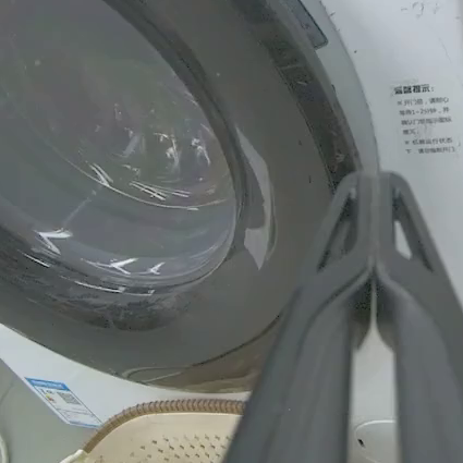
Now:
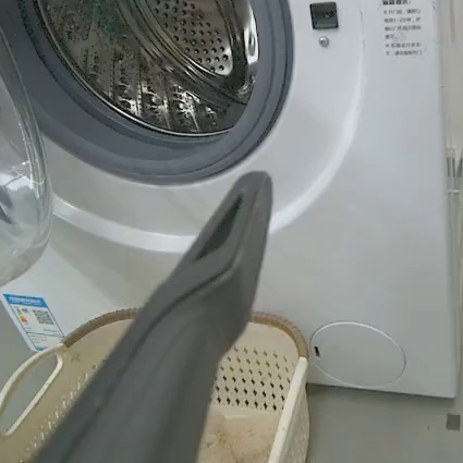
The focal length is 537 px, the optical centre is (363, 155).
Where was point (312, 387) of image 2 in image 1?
out of view
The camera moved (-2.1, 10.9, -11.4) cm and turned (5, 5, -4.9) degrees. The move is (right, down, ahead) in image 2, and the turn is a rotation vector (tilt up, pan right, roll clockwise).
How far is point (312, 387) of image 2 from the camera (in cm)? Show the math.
Match in image 1: out of view, so can't triangulate
Depth ≈ 69.5 cm
